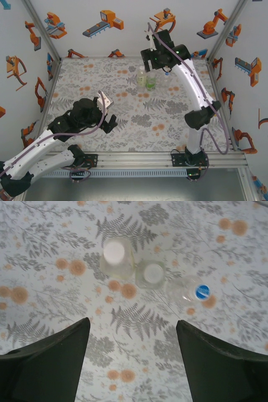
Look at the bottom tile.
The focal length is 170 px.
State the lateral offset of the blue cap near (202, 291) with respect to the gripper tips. Right by 11.5 cm.
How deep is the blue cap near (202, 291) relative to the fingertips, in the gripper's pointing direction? About 11.0 cm.
